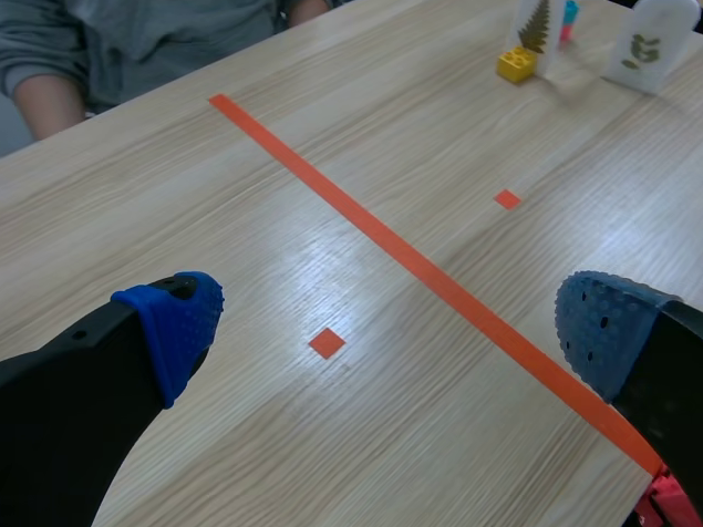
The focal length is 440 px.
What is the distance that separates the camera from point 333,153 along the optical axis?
17.67 inches

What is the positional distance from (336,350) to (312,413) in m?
0.05

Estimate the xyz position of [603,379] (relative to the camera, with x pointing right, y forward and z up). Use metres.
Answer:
(0.054, 0.091, -0.025)

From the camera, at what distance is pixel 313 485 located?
0.27 metres

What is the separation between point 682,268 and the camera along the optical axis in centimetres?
35.5

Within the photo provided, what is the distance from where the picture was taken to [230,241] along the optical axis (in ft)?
1.26

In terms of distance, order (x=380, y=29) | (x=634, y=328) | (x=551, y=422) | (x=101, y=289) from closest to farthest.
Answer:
(x=634, y=328)
(x=551, y=422)
(x=101, y=289)
(x=380, y=29)

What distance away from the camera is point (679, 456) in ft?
0.25

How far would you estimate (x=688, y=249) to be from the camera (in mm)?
366

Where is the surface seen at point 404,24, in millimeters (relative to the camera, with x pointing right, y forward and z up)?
(73, 598, 327)

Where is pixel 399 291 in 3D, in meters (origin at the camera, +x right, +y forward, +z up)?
(0.038, 0.350, -0.023)

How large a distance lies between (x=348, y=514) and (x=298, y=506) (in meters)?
0.03

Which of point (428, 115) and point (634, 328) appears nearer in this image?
point (634, 328)

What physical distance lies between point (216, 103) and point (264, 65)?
8.9 cm

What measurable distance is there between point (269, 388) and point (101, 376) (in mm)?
242

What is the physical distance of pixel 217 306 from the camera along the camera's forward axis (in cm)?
11.0

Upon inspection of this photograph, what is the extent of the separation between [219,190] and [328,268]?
142 millimetres

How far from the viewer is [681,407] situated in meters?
0.07

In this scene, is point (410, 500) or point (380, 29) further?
point (380, 29)

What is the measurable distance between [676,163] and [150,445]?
1.736 feet

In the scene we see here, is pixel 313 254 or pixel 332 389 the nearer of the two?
pixel 332 389

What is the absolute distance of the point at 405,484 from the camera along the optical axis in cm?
26.7

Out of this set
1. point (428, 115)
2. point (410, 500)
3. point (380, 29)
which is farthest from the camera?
point (380, 29)
